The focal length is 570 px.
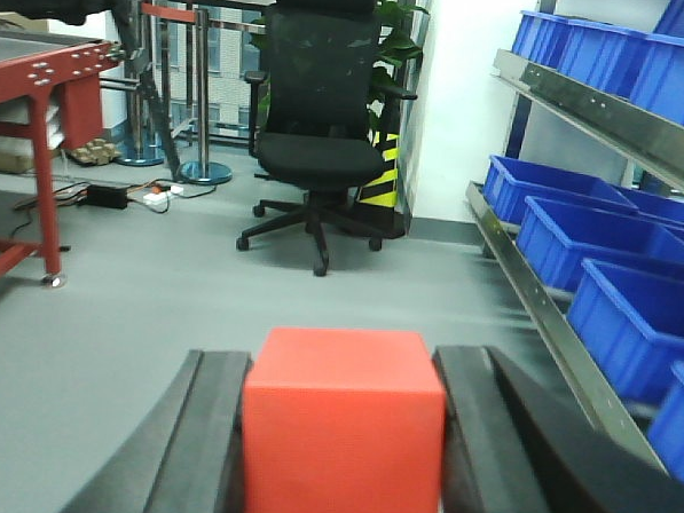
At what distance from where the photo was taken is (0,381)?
1521 mm

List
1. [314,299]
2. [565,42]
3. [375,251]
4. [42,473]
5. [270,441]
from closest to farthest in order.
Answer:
[270,441] < [42,473] < [565,42] < [314,299] < [375,251]

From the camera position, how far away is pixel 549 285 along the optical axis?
1.597 m

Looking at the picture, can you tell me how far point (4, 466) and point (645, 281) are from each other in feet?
5.119

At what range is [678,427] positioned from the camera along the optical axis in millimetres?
1026

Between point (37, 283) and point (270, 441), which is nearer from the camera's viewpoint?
point (270, 441)

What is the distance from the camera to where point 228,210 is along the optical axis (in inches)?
107.42

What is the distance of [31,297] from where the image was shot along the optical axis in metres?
1.891

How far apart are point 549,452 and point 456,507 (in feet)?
0.062

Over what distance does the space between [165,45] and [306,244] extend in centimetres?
128.9

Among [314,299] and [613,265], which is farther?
[314,299]

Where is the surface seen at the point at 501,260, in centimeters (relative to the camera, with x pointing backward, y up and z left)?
(-188.7, -1.2, -52.6)

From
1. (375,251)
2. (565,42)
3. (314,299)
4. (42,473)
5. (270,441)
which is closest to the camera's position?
(270,441)

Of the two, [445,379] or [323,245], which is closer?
[445,379]

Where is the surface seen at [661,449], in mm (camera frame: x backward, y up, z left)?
(-1057, -348, -577)

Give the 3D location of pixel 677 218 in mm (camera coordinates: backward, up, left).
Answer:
(-2209, 149, -1288)

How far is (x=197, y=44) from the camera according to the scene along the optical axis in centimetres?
272.4

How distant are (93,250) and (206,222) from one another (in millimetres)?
512

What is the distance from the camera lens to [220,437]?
3.33 inches

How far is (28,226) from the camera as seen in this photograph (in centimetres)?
237.1

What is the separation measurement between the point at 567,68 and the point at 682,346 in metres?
0.855

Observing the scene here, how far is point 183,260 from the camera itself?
222.7 centimetres

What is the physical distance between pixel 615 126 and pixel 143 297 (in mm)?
1528
